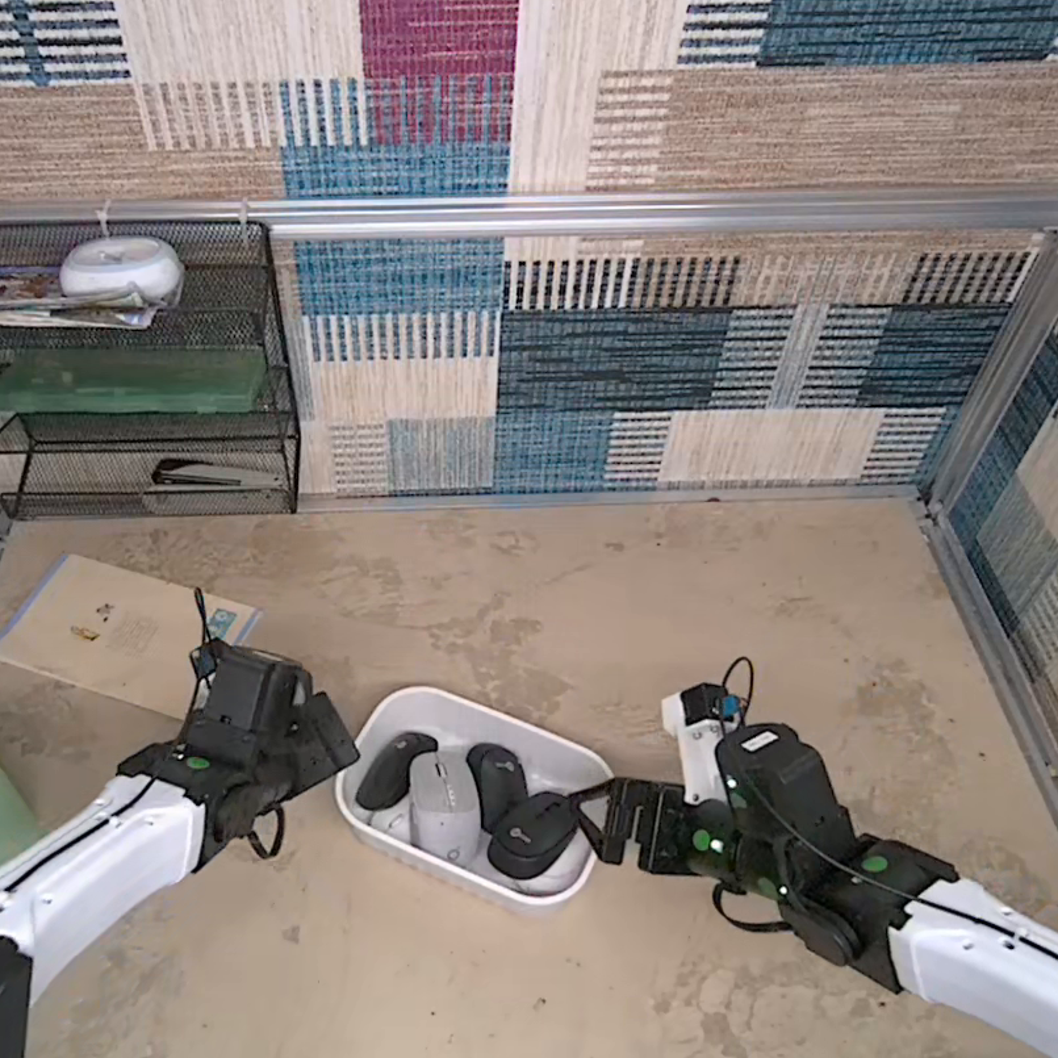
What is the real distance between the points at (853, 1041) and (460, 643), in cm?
52.3
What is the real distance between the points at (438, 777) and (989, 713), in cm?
59.3
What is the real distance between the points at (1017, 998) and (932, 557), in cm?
76.5
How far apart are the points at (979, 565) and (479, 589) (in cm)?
60.7
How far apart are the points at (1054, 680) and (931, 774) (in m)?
0.203
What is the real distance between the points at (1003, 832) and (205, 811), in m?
0.769
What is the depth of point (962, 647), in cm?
109.3
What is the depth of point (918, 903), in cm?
59.1
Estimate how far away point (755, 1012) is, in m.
0.851
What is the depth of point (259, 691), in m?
0.699
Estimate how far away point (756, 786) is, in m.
0.656
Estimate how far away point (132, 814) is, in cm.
59.2
